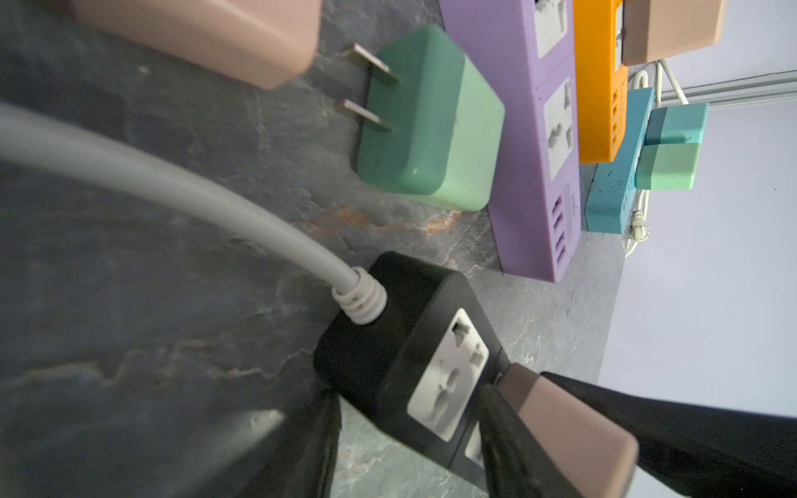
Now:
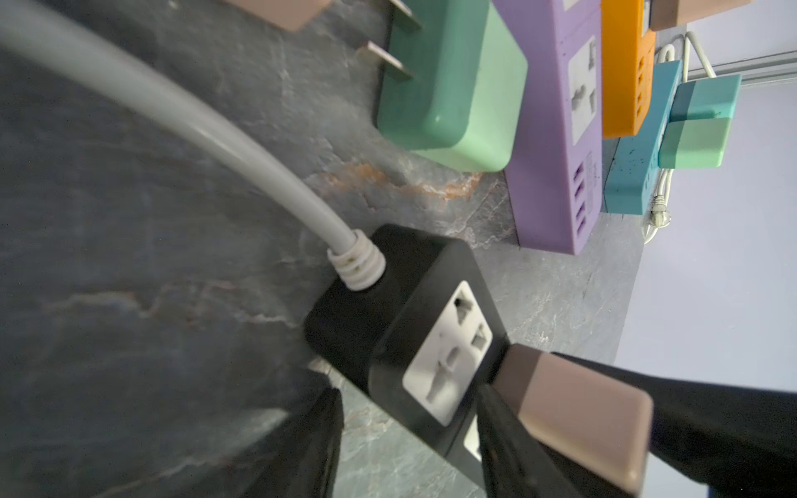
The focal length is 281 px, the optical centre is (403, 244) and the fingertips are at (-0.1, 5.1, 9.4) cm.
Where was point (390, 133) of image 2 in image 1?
[370, 179]
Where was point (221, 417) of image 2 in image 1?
[190, 480]
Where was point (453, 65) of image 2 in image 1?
[430, 120]
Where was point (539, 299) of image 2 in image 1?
[523, 321]
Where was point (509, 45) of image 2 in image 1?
[485, 93]
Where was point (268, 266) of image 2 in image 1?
[243, 319]
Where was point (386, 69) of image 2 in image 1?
[365, 121]
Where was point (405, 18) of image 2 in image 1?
[383, 73]
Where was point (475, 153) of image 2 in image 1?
[454, 198]
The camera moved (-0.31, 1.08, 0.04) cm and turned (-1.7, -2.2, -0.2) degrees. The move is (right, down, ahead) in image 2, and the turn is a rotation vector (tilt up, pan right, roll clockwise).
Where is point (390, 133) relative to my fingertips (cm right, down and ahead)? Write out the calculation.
Match in image 1: (370, 179)
Lens distortion: small
Without the rotation = (370, 179) rotated by (1.7, 2.2, 0.2) degrees = (381, 170)
Shift in y = 170 − 133 = 37 px
Pixels from centre = 170 − 244 = -74 px
Depth = (focal length × move down − pixels from centre × move ahead) / shift = (281 × 1.08 − (-74) × 0.04) / 37 = (303.48 − (-2.96)) / 37 = 306.44 / 37 = 8.3 cm
Right of the camera ≈ -0.4 cm
Down from the camera ≈ -3.1 cm
Offset = (right, down, depth) − fingertips = (-0.4, -3.1, 8.3) − (-0.1, 5.1, 9.4) = (-0.3, -8.2, -1.1) cm
Between the fingers? no
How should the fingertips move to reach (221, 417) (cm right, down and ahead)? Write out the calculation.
Match in image 1: (190, 480)
Lens distortion: small
Without the rotation = (190, 480) rotated by (1.7, 2.2, 0.2) degrees = (210, 459)
Shift in y = 459 − 417 = 42 px
Pixels from centre = 459 − 244 = 215 px
Depth = (focal length × move down − pixels from centre × move ahead) / shift = (281 × 1.08 − 215 × 0.04) / 42 = (303.48 − 8.6) / 42 = 294.88 / 42 = 7.0 cm
Right of the camera ≈ -4.5 cm
Down from the camera ≈ 4.1 cm
Offset = (right, down, depth) − fingertips = (-4.5, 4.1, 7.0) − (-0.1, 5.1, 9.4) = (-4.4, -1.0, -2.4) cm
Between the fingers? no
